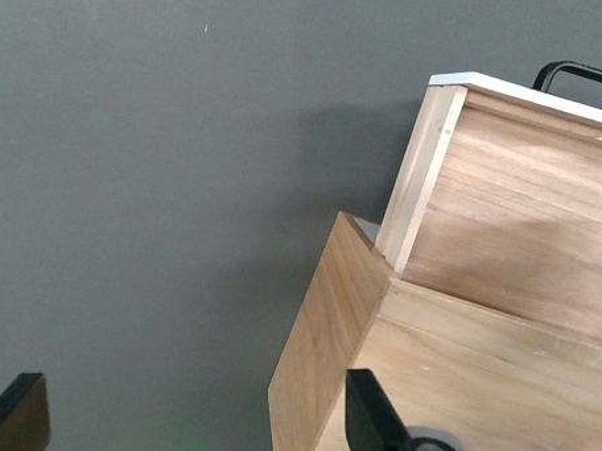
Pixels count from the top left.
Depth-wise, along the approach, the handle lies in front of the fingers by 0.27 m.
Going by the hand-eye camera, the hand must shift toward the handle up.
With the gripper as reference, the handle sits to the right.
